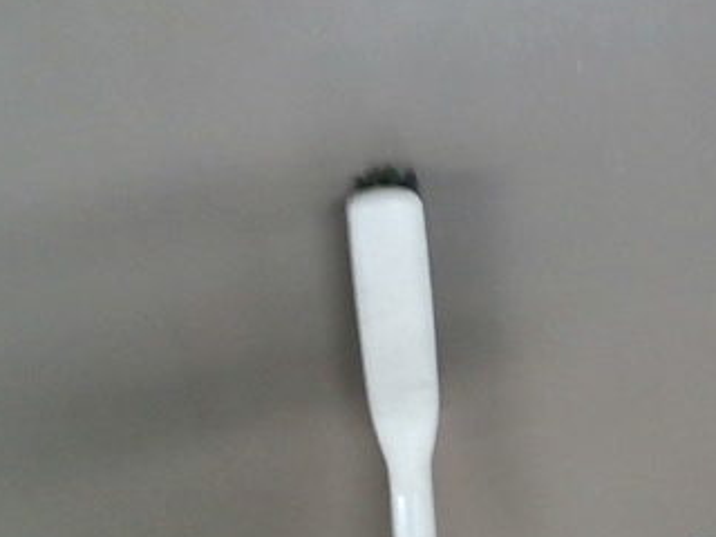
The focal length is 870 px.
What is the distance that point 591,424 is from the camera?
1.722 ft

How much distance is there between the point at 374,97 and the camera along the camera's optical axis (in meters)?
0.480

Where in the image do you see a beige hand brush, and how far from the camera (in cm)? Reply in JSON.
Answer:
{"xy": [399, 372], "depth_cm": 47.5}

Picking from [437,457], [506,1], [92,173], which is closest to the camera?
[506,1]

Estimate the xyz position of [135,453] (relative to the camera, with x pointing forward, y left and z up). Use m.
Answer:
(0.543, 0.129, -0.109)

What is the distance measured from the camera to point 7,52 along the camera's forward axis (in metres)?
0.484

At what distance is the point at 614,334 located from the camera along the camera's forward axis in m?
0.509

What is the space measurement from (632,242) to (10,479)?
1.293ft

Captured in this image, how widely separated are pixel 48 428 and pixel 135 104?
199 mm

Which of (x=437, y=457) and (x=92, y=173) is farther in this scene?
(x=437, y=457)

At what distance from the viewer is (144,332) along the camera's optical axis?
52.2cm

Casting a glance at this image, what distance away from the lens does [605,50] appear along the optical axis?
466 mm

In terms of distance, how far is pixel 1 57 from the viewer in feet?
1.592

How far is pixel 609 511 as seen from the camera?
540 millimetres

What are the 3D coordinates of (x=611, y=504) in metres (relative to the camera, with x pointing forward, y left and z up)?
(0.538, -0.162, -0.151)

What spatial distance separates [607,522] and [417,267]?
0.727 ft

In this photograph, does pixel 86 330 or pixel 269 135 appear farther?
pixel 86 330

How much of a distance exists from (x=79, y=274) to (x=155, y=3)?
157 mm
